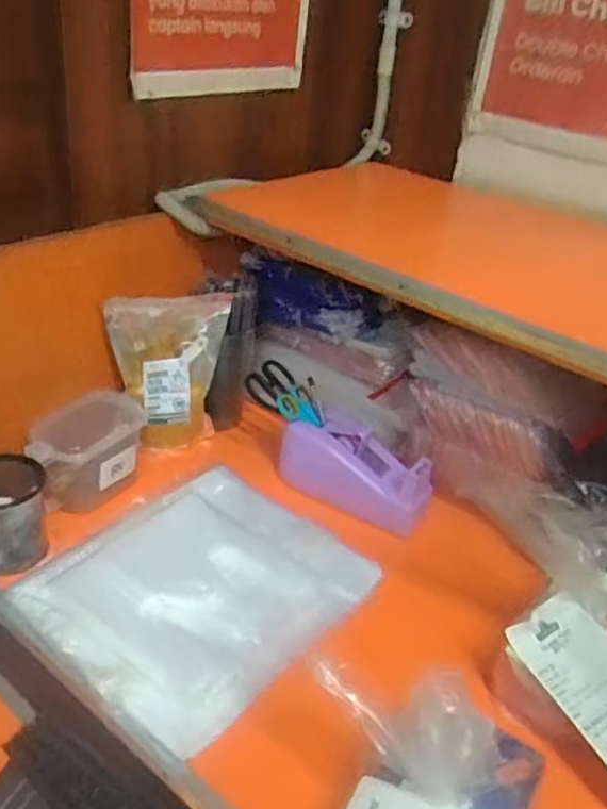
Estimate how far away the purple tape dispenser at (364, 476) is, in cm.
91.8
